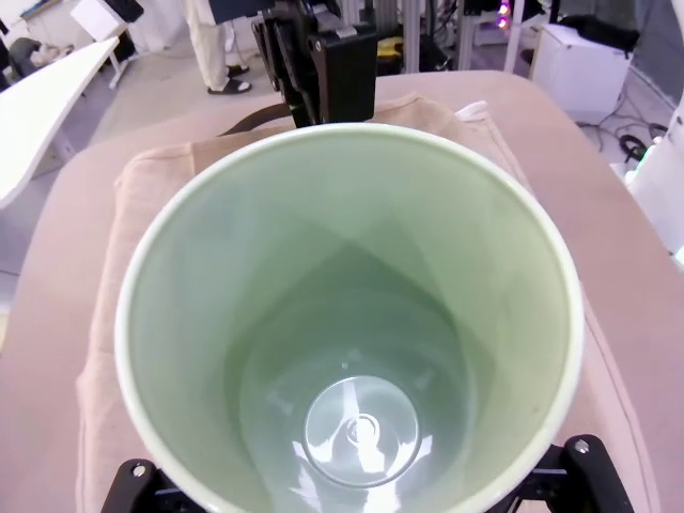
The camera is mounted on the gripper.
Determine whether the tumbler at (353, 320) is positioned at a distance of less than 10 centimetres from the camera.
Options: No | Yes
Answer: No
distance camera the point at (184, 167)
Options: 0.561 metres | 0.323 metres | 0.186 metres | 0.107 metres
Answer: 0.323 metres
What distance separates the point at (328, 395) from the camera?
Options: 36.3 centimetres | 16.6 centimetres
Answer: 16.6 centimetres
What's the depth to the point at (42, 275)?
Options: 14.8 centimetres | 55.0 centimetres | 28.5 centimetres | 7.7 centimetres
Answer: 28.5 centimetres
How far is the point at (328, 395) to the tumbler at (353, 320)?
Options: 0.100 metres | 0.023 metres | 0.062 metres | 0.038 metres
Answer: 0.038 metres
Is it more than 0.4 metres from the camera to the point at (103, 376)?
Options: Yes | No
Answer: No
